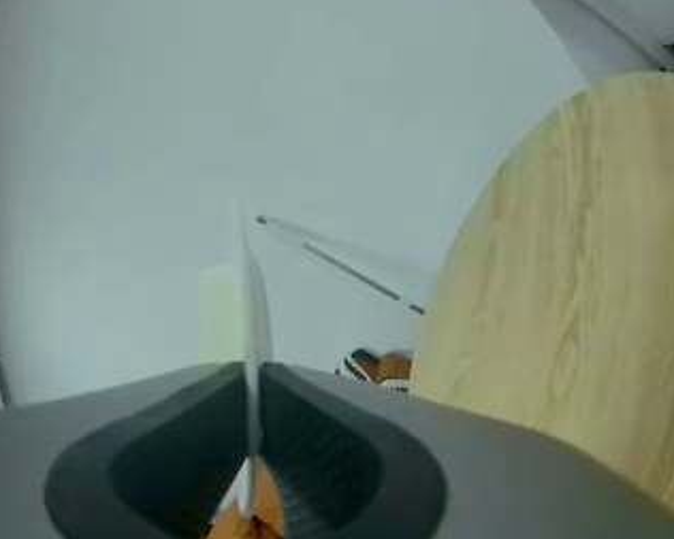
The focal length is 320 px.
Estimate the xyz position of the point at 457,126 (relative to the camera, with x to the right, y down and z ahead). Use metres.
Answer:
(0.358, -0.392, 0.865)

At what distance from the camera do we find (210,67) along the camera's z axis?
78.9cm

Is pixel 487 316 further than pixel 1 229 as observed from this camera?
No

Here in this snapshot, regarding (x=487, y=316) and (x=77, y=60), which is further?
(x=77, y=60)

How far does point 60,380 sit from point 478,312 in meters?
2.296

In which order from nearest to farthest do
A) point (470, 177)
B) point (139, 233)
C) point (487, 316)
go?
point (487, 316) → point (470, 177) → point (139, 233)

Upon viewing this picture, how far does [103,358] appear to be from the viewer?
141.8 cm

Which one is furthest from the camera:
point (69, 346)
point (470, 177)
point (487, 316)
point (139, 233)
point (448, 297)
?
point (69, 346)

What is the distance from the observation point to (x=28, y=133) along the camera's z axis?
87.9 centimetres

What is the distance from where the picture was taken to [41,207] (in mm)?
1037

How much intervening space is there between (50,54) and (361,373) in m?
1.688

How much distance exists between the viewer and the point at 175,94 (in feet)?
2.715

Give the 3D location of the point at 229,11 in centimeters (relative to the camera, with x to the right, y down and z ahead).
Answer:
(-28.6, -74.5, 71.2)

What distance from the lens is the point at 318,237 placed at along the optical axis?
3.404 feet

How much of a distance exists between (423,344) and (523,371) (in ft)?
0.896

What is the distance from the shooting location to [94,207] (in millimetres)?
1024

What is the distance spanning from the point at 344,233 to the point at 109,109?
92.6 centimetres

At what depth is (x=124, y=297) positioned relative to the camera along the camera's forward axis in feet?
3.977

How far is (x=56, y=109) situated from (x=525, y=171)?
1.479m

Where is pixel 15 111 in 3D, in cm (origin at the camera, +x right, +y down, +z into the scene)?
(-134.1, -62.2, 83.2)

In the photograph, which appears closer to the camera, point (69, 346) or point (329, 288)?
point (329, 288)

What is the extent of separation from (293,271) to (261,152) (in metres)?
0.416

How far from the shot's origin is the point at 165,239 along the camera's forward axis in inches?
42.10
